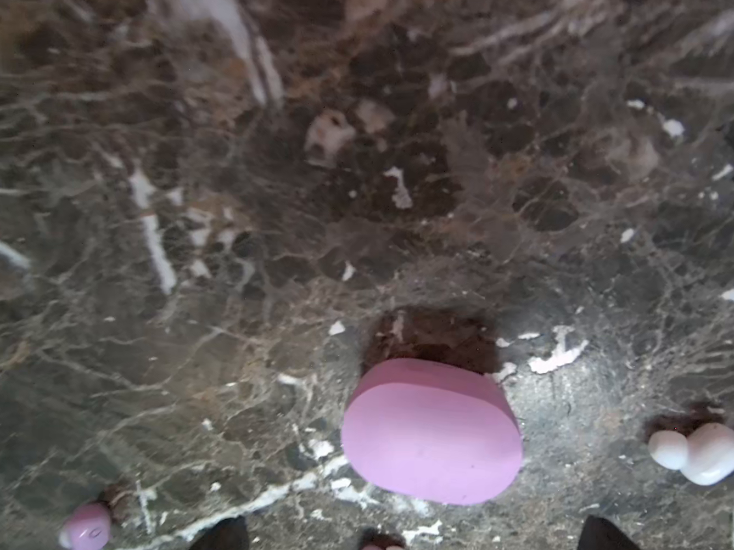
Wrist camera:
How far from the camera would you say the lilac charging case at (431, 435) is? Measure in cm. 11.6 cm.
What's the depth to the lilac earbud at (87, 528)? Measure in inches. 6.5 in.
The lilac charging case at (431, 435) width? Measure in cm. 5.7 cm.
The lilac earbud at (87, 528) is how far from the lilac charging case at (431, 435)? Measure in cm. 16.8 cm.
